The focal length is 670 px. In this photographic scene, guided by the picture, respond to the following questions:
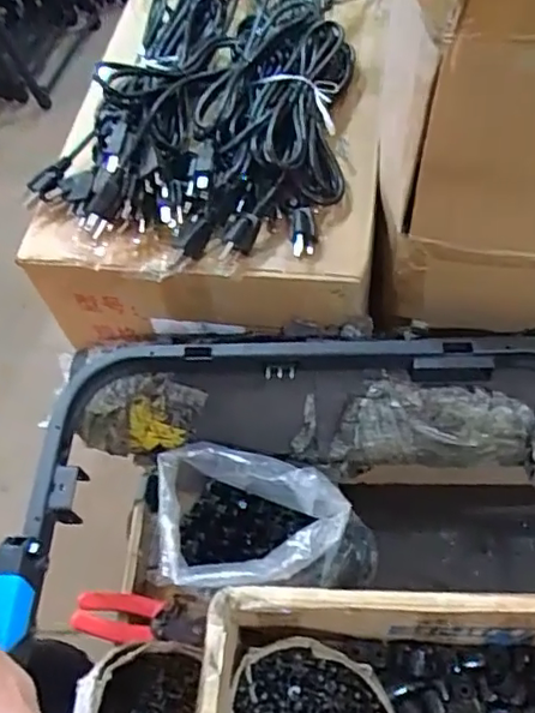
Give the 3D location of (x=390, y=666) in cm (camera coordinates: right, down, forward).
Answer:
(11.9, 29.9, 66.9)

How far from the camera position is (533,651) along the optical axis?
2.165 ft

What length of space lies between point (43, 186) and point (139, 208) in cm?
11.7

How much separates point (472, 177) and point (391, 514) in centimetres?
46.1

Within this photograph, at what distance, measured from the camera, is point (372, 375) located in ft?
2.073

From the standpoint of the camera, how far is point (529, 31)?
40.0 cm

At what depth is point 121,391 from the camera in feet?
2.156

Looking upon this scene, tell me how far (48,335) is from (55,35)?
54.68 inches

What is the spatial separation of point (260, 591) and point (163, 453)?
0.584ft

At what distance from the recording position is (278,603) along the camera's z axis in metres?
0.556

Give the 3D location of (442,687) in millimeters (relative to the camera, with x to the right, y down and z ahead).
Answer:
(164, 310, 653)

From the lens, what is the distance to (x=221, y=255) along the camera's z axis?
62.5 cm

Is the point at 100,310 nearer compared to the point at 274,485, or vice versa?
the point at 274,485

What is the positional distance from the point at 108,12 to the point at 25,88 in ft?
1.841

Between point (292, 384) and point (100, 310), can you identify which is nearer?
point (292, 384)

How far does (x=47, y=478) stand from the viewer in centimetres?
58.0

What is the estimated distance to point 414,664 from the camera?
653 millimetres

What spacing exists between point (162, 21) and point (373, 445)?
56.4cm

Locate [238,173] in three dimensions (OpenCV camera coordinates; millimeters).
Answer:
(-29, -182, 660)

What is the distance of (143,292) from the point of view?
65.7cm
